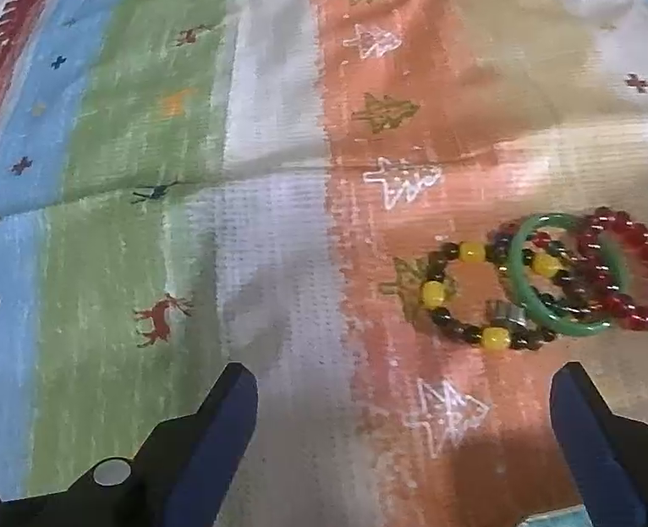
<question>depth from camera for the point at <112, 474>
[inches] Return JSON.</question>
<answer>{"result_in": 3.3}</answer>
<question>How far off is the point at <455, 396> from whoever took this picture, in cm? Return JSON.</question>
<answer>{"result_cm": 24.1}</answer>
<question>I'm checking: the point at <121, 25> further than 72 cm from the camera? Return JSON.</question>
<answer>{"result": false}</answer>
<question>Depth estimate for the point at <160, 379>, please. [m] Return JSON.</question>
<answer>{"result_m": 0.257}</answer>
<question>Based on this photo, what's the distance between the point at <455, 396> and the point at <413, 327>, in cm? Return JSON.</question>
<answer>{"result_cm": 4.1}</answer>
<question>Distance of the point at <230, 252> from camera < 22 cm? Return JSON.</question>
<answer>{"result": false}</answer>
